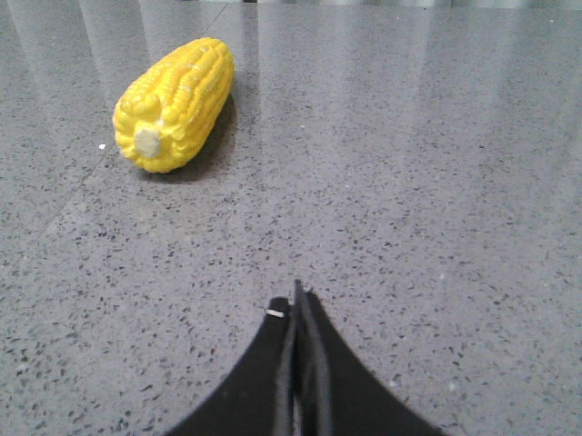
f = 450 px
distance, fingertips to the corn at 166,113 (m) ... 0.155
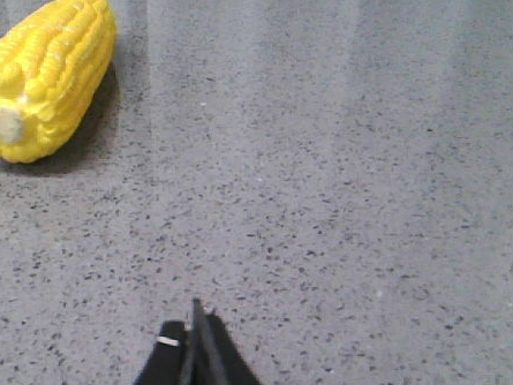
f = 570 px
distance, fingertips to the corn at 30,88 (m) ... 0.155
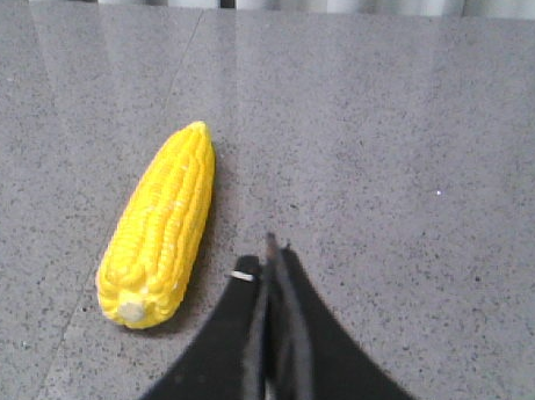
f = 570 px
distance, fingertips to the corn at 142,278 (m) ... 0.192
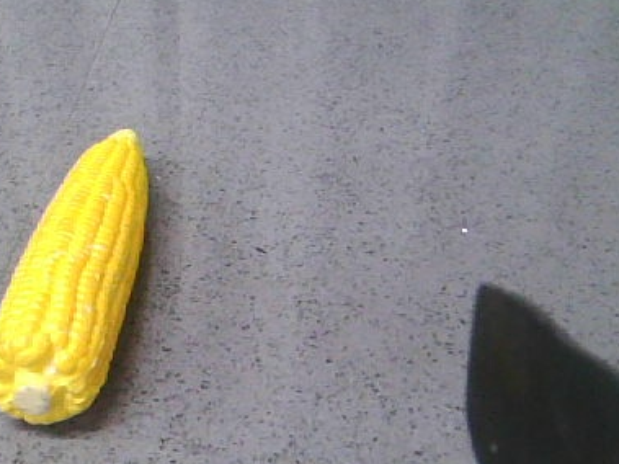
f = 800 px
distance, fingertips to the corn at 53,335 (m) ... 0.191
